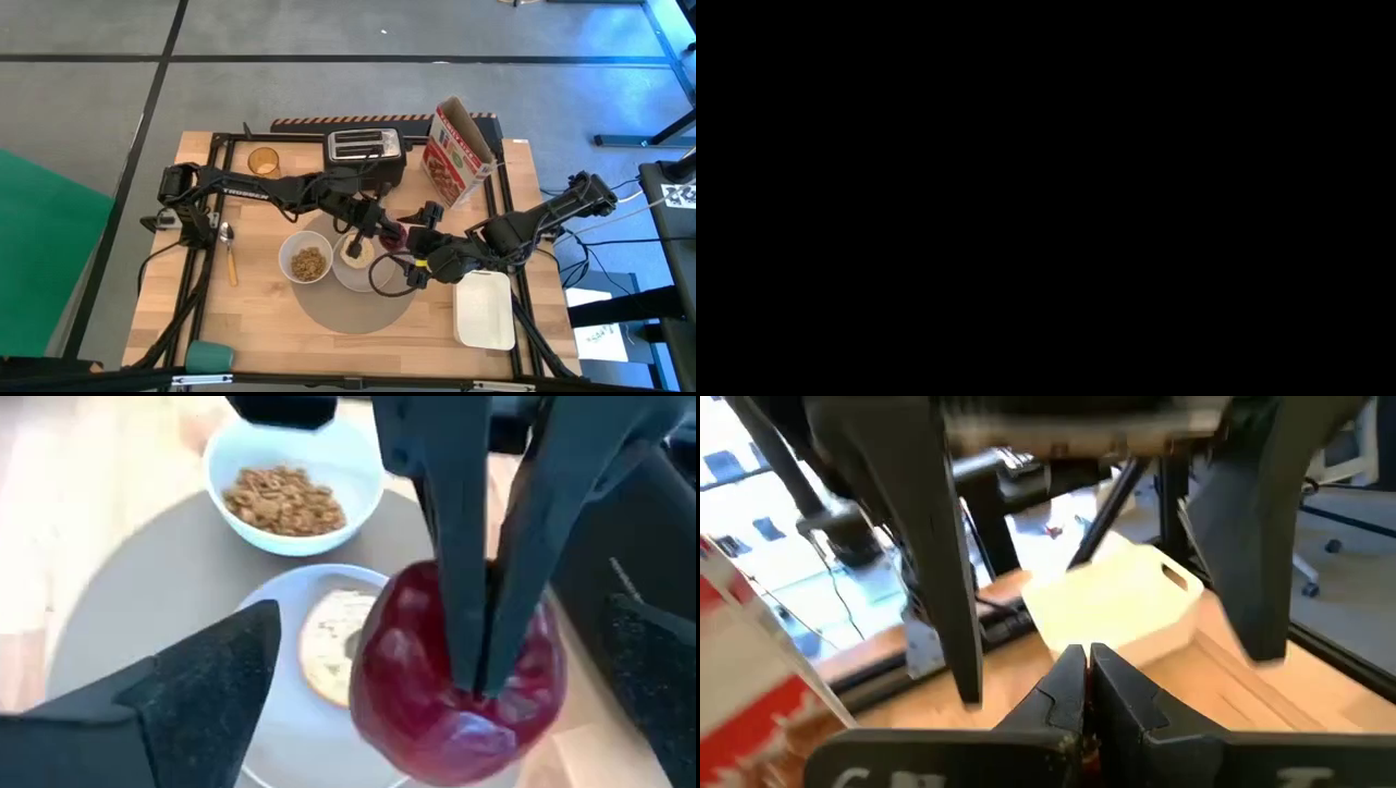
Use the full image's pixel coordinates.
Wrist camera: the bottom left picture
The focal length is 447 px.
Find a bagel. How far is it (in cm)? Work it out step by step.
Location: (329, 640)
Edges: (318, 693), (344, 590)
Apparent size = sqrt((344 - 318)^2 + (693 - 590)^2) = 106 px
Physical size: about 9.1 cm
Depth = focal length * physical size / apparent size = 447 * 9.1 / 106 = 38.4 cm
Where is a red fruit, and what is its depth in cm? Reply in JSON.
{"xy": [411, 682], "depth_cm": 11.8}
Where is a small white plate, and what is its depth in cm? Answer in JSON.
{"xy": [278, 743], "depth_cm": 32.6}
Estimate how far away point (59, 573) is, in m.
0.36
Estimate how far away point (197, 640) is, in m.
0.08
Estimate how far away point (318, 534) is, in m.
0.41
